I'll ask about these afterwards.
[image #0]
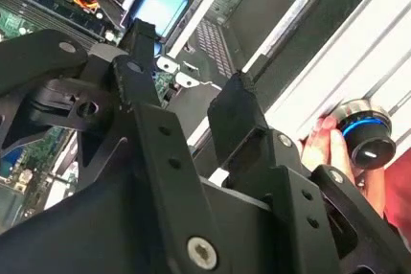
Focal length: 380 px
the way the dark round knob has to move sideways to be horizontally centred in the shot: left.
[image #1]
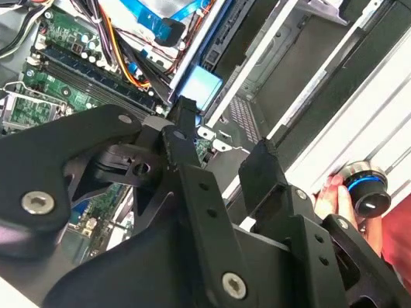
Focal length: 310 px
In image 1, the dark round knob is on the right.
